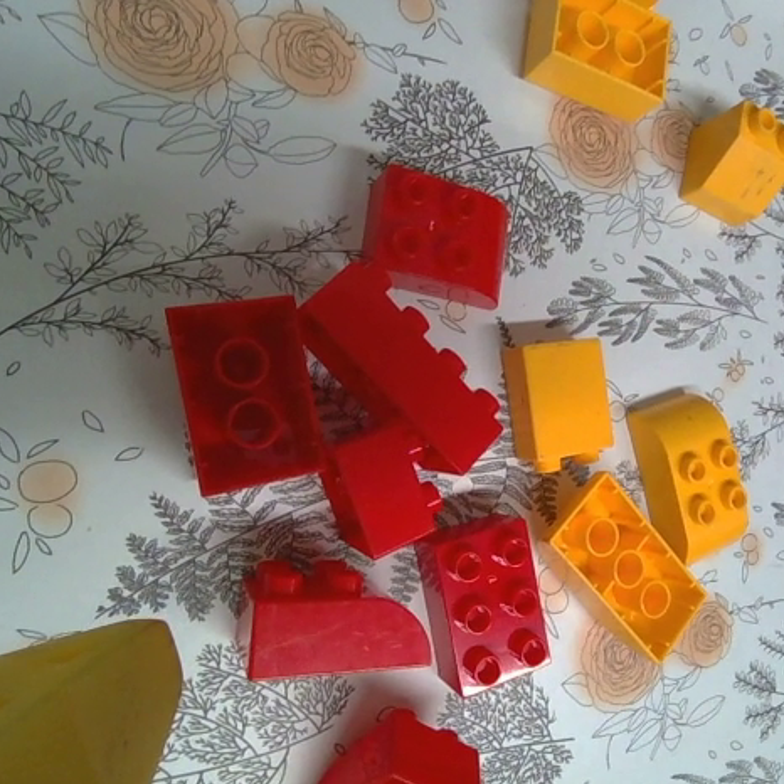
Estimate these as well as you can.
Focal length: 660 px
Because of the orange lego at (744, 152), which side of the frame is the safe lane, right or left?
left
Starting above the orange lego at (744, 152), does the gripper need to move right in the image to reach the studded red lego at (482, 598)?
no
